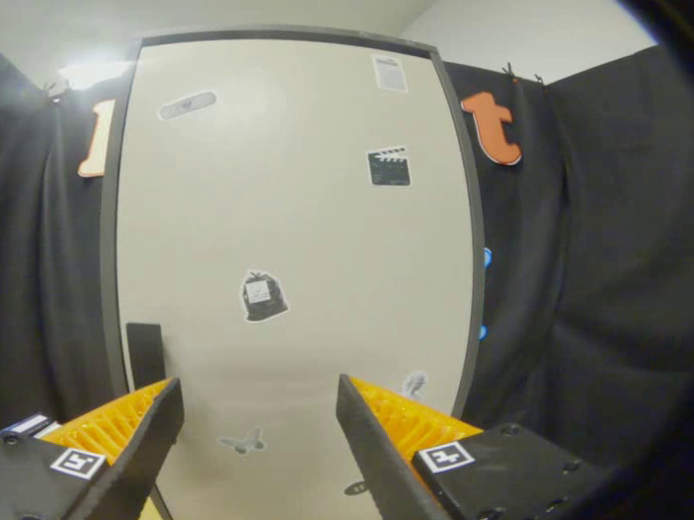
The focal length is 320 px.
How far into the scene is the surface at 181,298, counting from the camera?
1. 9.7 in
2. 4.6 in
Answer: 1.
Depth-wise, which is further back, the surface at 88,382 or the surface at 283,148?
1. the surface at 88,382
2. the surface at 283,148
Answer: 1.
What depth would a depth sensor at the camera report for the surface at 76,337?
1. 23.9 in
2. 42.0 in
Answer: 1.
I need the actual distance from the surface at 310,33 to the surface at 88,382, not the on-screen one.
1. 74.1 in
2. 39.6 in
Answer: 2.
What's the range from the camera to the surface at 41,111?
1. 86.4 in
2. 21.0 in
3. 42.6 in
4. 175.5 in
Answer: 2.
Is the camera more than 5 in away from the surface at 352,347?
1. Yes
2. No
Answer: 1.
